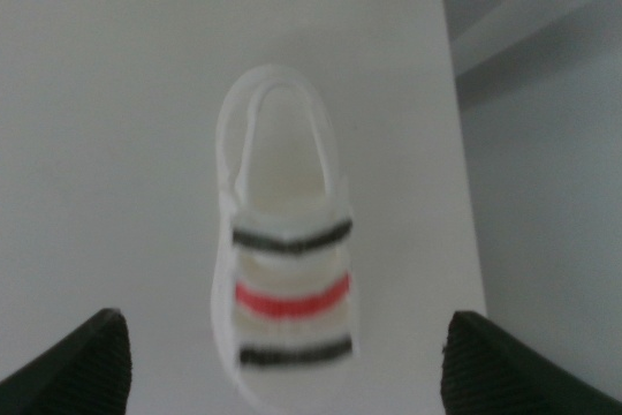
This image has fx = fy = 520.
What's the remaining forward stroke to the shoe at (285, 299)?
5.2 centimeters
